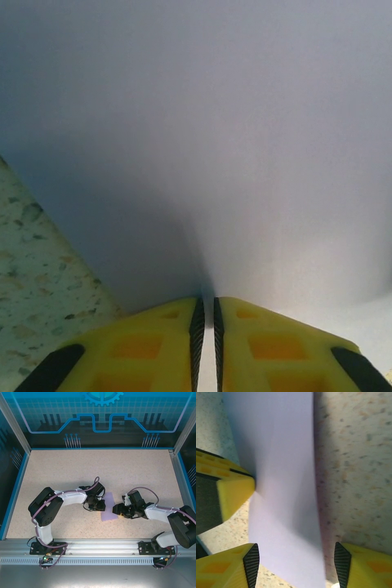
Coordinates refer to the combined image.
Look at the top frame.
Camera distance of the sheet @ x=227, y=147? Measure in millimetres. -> The sheet @ x=227, y=147 sits about 79 millimetres away.
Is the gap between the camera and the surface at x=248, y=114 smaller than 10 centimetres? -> Yes
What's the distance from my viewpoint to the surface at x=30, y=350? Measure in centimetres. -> About 7.6 centimetres.
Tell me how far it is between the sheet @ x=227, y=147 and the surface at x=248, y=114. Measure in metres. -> Straight line: 0.010 metres.
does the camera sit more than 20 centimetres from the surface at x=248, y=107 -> No
